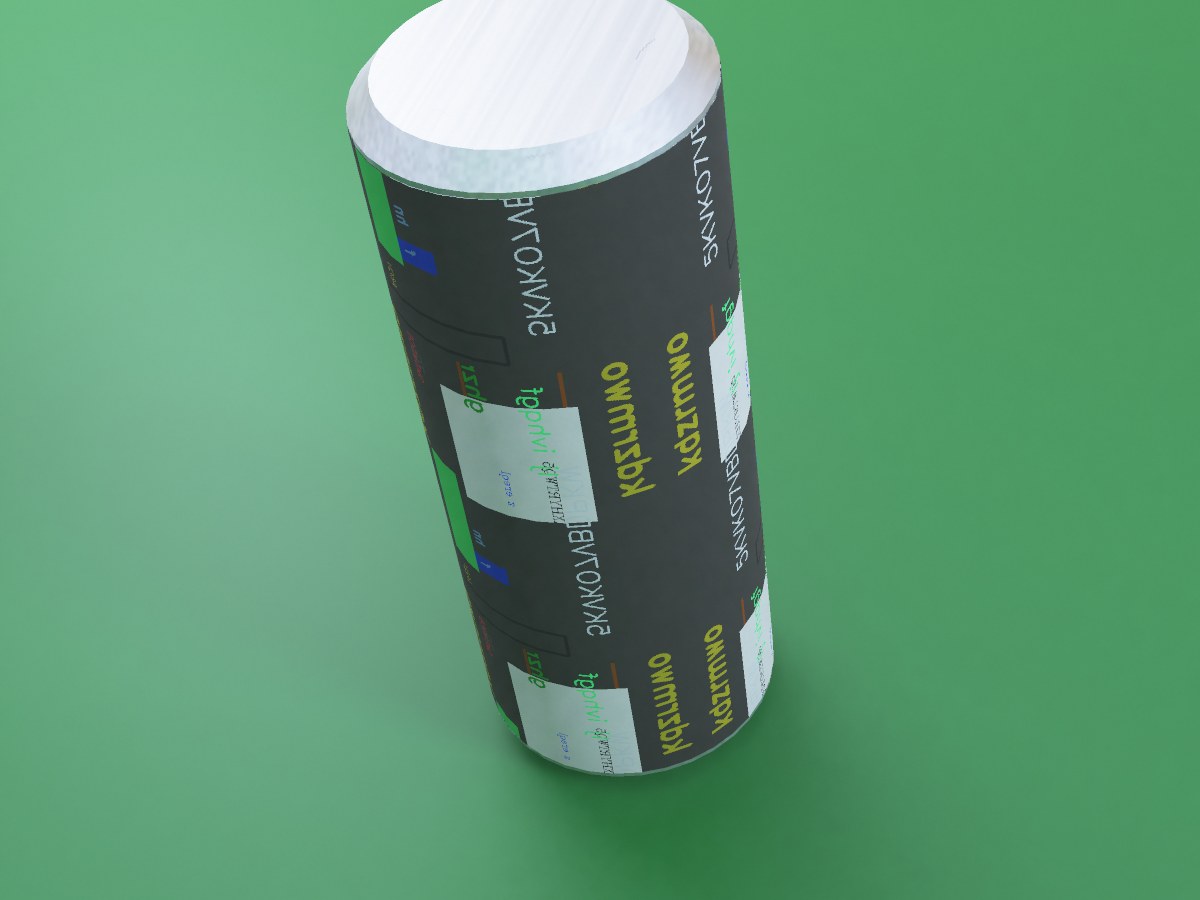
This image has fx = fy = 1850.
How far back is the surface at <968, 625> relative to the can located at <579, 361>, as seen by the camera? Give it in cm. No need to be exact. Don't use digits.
nine centimetres
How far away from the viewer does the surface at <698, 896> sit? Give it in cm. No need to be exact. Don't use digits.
thirty-one centimetres
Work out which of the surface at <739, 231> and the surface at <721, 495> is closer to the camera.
the surface at <721, 495>
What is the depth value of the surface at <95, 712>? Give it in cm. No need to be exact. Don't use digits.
thirty-six centimetres
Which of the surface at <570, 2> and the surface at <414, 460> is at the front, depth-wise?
the surface at <570, 2>
